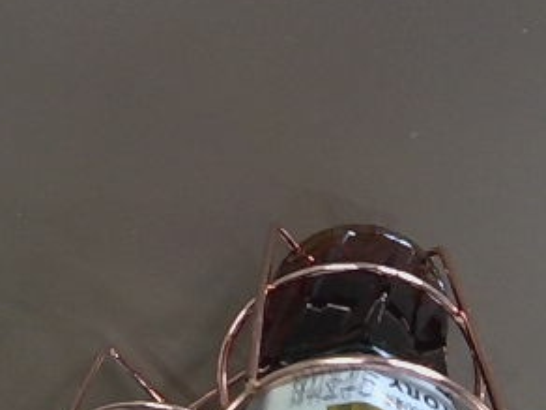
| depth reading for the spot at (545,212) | 34.7 cm |
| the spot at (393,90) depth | 32.8 cm |
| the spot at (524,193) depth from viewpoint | 34.5 cm |
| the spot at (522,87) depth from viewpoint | 33.0 cm |
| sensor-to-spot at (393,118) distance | 33.2 cm |
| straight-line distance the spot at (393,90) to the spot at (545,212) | 7.8 cm |
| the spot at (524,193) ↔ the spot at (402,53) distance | 7.4 cm |
